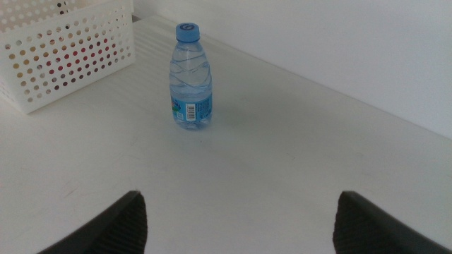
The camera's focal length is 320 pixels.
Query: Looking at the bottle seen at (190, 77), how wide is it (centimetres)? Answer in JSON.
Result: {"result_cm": 6.2}
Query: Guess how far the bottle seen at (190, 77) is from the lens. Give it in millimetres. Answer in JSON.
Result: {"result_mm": 456}
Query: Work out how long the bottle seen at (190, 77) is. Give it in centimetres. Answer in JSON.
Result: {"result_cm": 16.7}
